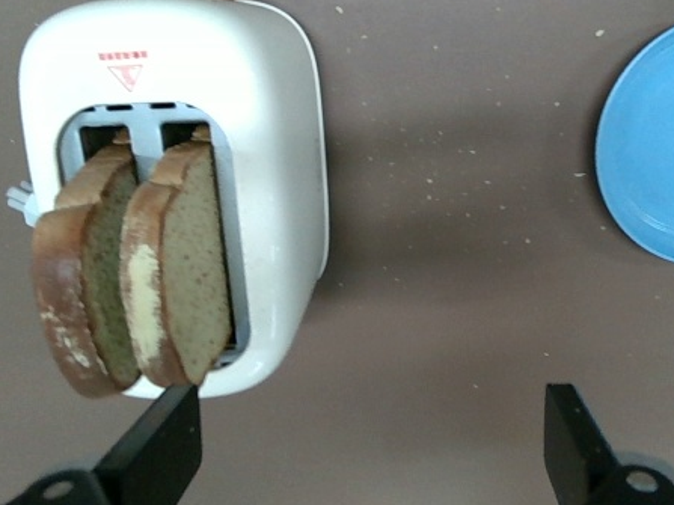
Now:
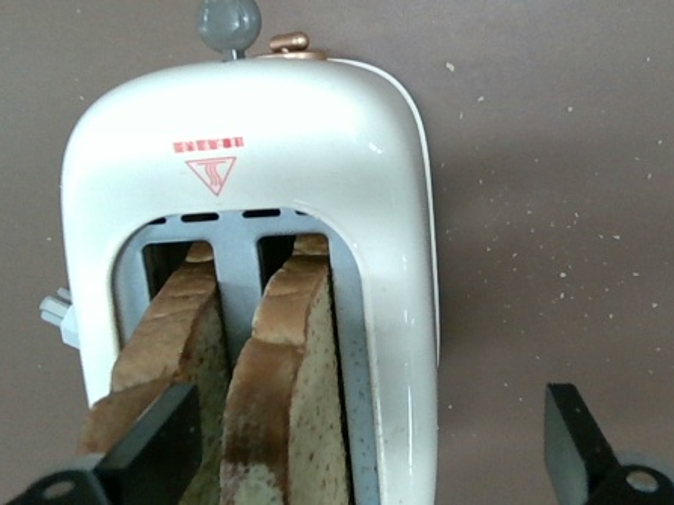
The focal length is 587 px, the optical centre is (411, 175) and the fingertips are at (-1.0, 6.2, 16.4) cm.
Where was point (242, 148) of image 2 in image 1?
[146, 58]
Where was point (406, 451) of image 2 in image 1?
[266, 275]
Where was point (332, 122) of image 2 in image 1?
[211, 43]
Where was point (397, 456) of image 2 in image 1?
[260, 279]
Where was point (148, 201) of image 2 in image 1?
[81, 94]
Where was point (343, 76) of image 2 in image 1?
[223, 10]
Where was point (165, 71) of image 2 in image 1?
[93, 2]
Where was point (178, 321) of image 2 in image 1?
[102, 173]
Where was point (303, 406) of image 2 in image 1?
[178, 221]
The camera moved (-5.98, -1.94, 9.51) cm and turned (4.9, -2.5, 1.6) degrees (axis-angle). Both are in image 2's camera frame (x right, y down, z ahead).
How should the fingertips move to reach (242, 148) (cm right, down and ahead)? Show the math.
Same point in image 1: (146, 58)
Lens distortion: small
Without the rotation = (146, 58) rotated by (-4.9, 2.5, -1.6) degrees = (177, 118)
Parallax in x = 177 - 242 = -65 px
Pixels from centre = 177 - 411 = -234 px
Depth = (focal length * move right - pixels from centre * move ahead) / parallax = (587 * (-5.98) - (-234) * 9.51) / (-65) = (-3510.26 - (-2225.34)) / (-65) = -1284.92 / (-65) = 19.8 cm
Right of the camera = (x - centre x) * depth / focal length = (242 - 411) * 19.8 / 587 = -5.7 cm
Down from the camera = (y - centre y) * depth / focal length = (148 - 175) * 19.8 / 587 = -0.9 cm
Offset = (right, down, depth) - fingertips = (-5.7, -0.9, 19.8) - (-1.0, 6.2, 16.4) = (-4.7, -7.1, 3.4) cm
Would the fingertips close on that exact spot? no
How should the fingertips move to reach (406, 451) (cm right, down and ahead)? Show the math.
Same point in image 1: (266, 275)
Lens distortion: small
Without the rotation = (266, 275) rotated by (-4.9, 2.5, -1.6) degrees = (294, 330)
Parallax in y = 330 - 451 = -121 px
Pixels from centre = 330 - 175 = 155 px
Depth = (focal length * move down - pixels from centre * move ahead) / parallax = (587 * (-1.94) - 155 * 9.51) / (-121) = (-1138.78 - 1474.05) / (-121) = -2612.83 / (-121) = 21.6 cm
Right of the camera = (x - centre x) * depth / focal length = (406 - 411) * 21.6 / 587 = -0.2 cm
Down from the camera = (y - centre y) * depth / focal length = (451 - 175) * 21.6 / 587 = 10.2 cm
Offset = (right, down, depth) - fingertips = (-0.2, 10.2, 21.6) - (-1.0, 6.2, 16.4) = (0.8, 4.0, 5.2) cm
Would the fingertips close on that exact spot? no
